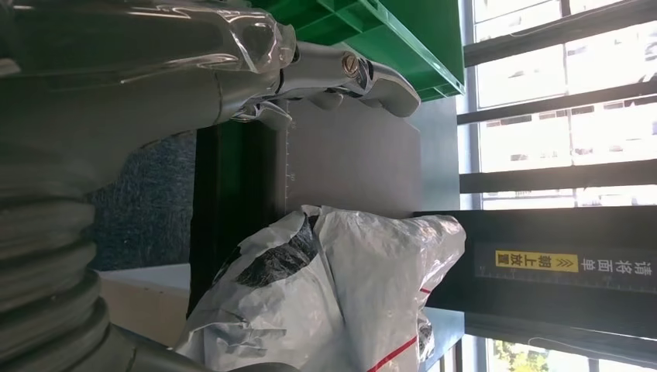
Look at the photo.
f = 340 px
package pixel:
(348,302)
the spot at pixel (559,287) depth value:
14.0 inches.
